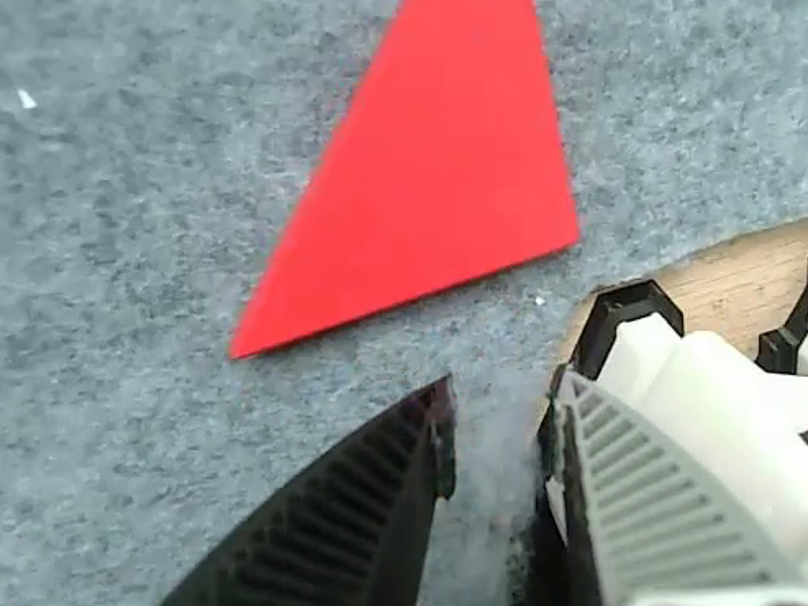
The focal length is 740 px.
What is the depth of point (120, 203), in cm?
12.3
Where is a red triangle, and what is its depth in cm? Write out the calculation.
Position in the image: (440, 185)
Edges: (347, 114), (577, 230)
Span in the image = √((577 - 347)² + (230 - 114)²) = 258 px
Actual span ≈ 4.8 cm
Depth = focal length · actual span / span in the image = 740 · 4.8 / 258 = 13.8 cm
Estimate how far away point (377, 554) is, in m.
0.090
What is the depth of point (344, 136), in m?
0.126
